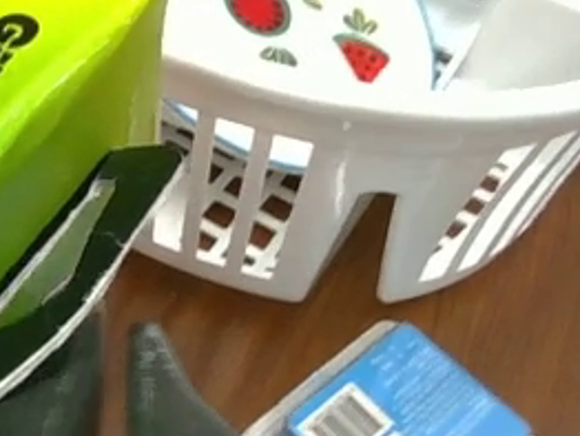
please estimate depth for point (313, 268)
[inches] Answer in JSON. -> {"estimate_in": 15}
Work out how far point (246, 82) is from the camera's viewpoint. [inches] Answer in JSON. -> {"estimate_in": 11}
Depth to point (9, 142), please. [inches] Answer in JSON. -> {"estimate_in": 4}
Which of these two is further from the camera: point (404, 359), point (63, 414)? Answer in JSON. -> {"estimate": "point (404, 359)"}
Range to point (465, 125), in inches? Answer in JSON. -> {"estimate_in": 12}
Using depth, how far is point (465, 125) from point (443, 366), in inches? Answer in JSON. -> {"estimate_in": 5}
